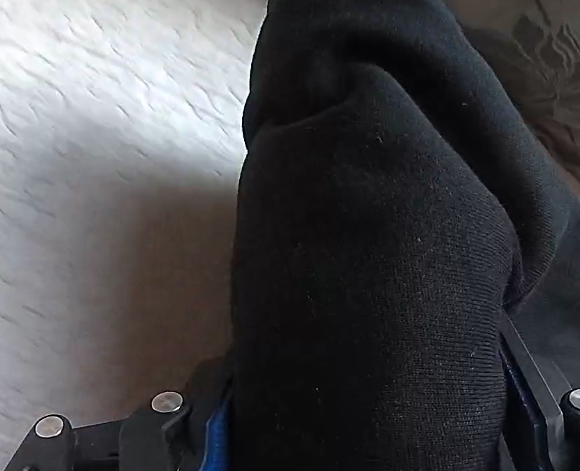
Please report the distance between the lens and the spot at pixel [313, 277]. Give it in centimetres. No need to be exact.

8

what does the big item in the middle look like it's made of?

It looks like a soft knit fabric.

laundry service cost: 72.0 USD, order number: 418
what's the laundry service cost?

72.0 USD

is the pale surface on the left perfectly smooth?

No, the pale surface on the left has a raised, wavy texture.

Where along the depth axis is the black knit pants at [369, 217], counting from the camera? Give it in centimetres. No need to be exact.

8

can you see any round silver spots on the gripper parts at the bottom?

Yes, there are round silver spots on the gripper parts near the bottom.

